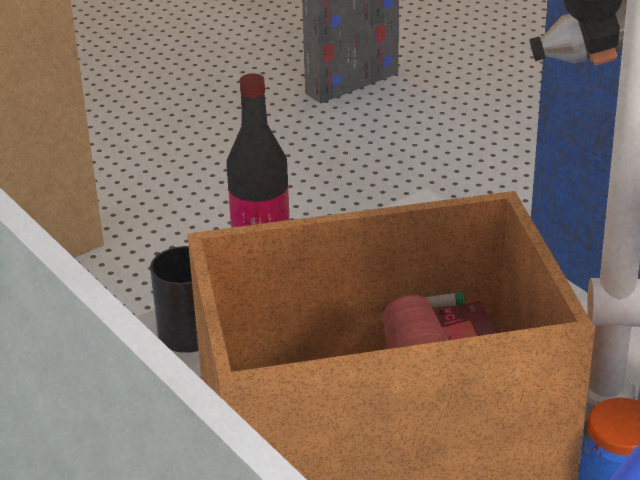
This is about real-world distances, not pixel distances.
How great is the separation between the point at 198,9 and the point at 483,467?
2.806 metres

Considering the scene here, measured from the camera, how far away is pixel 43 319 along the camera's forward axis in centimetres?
103.6

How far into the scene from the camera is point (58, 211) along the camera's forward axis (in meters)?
2.972

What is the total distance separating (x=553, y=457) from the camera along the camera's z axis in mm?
1490

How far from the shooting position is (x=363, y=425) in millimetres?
1409

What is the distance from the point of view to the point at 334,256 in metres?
1.592

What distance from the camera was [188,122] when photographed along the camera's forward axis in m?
3.535

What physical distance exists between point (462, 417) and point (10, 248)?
57.1 centimetres

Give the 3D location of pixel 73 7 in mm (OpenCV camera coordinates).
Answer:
(-727, -686, 4107)

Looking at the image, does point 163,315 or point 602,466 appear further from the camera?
point 163,315

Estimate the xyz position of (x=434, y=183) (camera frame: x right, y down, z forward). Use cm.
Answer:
(26.9, -13.3, 327.4)

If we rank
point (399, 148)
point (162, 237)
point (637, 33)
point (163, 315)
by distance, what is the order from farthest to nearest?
point (399, 148) → point (162, 237) → point (163, 315) → point (637, 33)

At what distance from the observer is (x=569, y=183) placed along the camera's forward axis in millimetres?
2119

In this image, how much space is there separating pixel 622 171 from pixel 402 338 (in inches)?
11.26

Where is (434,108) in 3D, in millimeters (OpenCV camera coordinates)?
(293, -337, 3565)

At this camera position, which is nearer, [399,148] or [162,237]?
[162,237]

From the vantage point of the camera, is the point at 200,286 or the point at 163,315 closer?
the point at 200,286

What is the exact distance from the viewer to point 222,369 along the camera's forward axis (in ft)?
4.451

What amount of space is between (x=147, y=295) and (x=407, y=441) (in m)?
1.576

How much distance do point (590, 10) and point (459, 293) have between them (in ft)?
1.185

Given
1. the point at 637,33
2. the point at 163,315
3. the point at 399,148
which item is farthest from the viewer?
the point at 399,148

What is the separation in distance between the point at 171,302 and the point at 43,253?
0.688 meters

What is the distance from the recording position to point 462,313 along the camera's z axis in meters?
1.589
